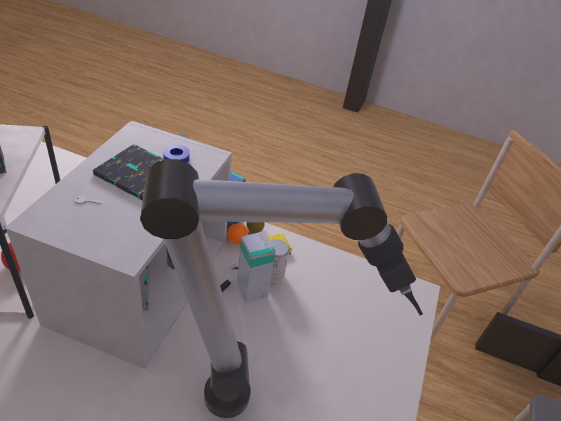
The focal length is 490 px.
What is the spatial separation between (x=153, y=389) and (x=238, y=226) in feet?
1.700

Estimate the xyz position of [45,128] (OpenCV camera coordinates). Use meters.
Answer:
(-0.601, -0.211, 1.253)

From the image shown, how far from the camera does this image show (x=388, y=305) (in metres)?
1.374

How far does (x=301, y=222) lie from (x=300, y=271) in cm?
65.9

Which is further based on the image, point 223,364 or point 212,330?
point 223,364

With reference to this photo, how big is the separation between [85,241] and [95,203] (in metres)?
0.115

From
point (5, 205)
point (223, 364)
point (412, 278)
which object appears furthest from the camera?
point (5, 205)

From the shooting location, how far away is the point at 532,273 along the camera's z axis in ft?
6.322

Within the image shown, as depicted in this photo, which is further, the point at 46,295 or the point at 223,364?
the point at 46,295

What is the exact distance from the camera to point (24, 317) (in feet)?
3.964

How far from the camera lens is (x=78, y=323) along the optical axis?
1.120 metres

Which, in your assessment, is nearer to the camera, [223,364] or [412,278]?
[412,278]

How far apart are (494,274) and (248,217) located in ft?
4.827

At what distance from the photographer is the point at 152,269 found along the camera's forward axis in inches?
53.12

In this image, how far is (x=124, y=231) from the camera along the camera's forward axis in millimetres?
1006

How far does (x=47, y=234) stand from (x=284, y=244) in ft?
1.947

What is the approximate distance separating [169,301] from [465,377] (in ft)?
4.649

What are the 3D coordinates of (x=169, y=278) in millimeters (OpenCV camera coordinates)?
(-302, 184, 1333)

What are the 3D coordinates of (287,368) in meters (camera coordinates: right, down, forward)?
(0.016, 0.384, 1.192)

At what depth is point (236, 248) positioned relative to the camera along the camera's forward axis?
57.60 inches

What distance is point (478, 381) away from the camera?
2.067m

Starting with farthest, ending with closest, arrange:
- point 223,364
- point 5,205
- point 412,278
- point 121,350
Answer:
point 121,350 > point 5,205 > point 223,364 > point 412,278

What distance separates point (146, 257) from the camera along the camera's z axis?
963 mm
